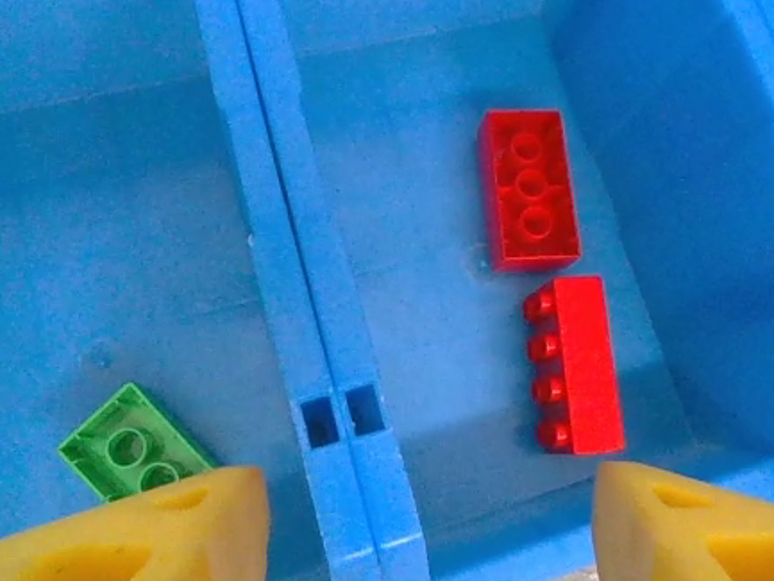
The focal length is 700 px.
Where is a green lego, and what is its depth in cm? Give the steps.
Position in the image: (129, 449)
Edge pixels: (96, 493), (171, 422)
Size in the image = sqrt((171 - 96)^2 + (493 - 422)^2) = 103 px
Actual size ≈ 3.3 cm
Depth = focal length * actual size / size in the image = 700 * 3.3 / 103 = 22.4 cm
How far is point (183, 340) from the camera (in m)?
0.266
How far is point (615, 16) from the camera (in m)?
0.272
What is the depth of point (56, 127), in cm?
28.1
